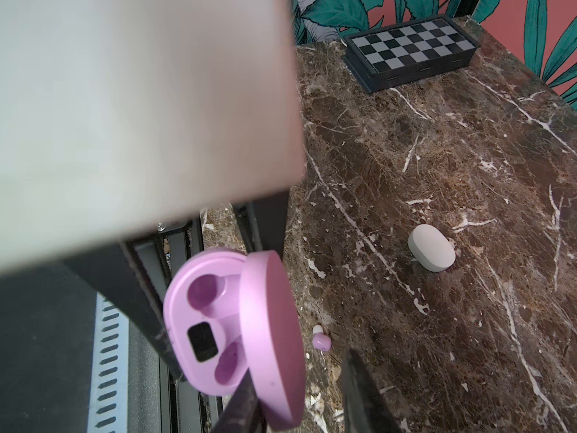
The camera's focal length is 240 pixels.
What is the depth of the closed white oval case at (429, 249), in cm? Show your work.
Real size ~ 4.5 cm
Opposite edges: (418, 261), (443, 236)
Size in the image = sqrt((443 - 418)**2 + (261 - 236)**2) = 35 px
Distance = focal length * real size / size in the image = 240 * 4.5 / 35 = 30.9 cm
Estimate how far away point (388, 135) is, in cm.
42.7
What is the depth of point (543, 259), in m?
0.33
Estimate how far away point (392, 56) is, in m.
0.47
